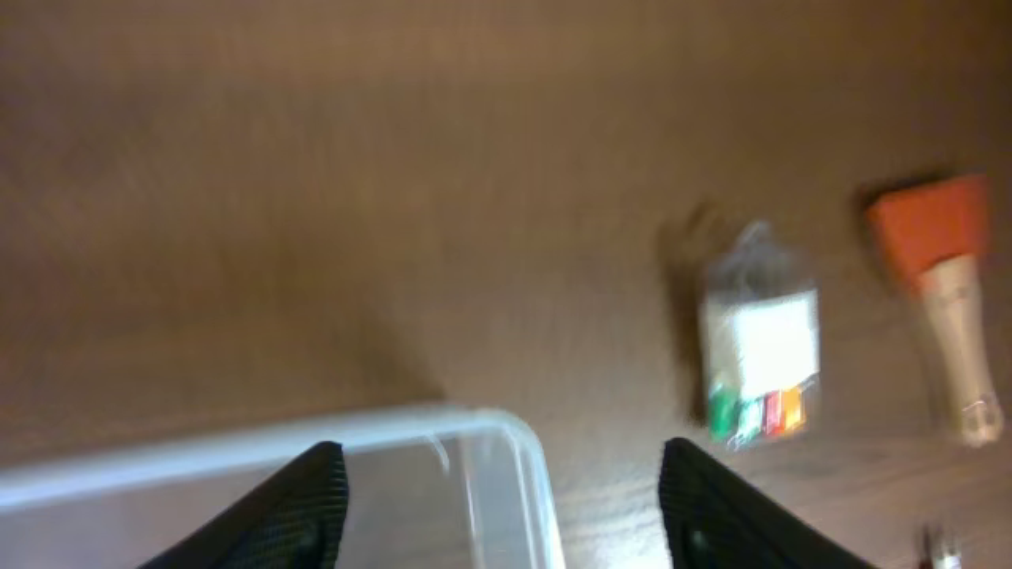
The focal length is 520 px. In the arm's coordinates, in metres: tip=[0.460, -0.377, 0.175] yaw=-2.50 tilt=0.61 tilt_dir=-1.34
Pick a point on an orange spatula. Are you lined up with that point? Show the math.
Orange spatula: pixel (928, 218)
Going straight down, the gripper lands at: (410, 379)
Error right in the picture ~ 0.365 m
Error up in the picture ~ 0.111 m
Picture right, in the arm's axes = (cos(yaw), sin(yaw)) = (cos(-2.50), sin(-2.50)) = (-0.801, -0.598)
Picture up, in the arm's axes = (-sin(yaw), cos(yaw)) = (0.598, -0.801)
Move = error right * picture right + error up * picture up = 0.365 * (-0.801, -0.598) + 0.111 * (0.598, -0.801) = (-0.226, -0.307) m
Goal = tip + move = (0.460, -0.377) + (-0.226, -0.307) = (0.234, -0.684) m
Distance to move = sqrt((-0.226)**2 + (-0.307)**2) = 0.381 m
Lined up (within 0.02 m)? 0.381 >= 0.02, so no
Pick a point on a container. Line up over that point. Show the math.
Container: pixel (451, 508)
Going straight down, the gripper lands at: (410, 379)
Error right in the picture ~ 0.024 m
Error up in the picture ~ -0.069 m
Picture right, in the arm's axes = (cos(yaw), sin(yaw)) = (cos(-2.50), sin(-2.50)) = (-0.801, -0.598)
Picture up, in the arm's axes = (-sin(yaw), cos(yaw)) = (0.598, -0.801)
Move = error right * picture right + error up * picture up = 0.024 * (-0.801, -0.598) + (-0.069) * (0.598, -0.801) = (-0.060, 0.041) m
Goal = tip + move = (0.460, -0.377) + (-0.060, 0.041) = (0.400, -0.336) m
Distance to move = sqrt((-0.060)**2 + 0.041**2) = 0.073 m
Lined up before moving (within 0.02 m)? 0.073 >= 0.02, so no
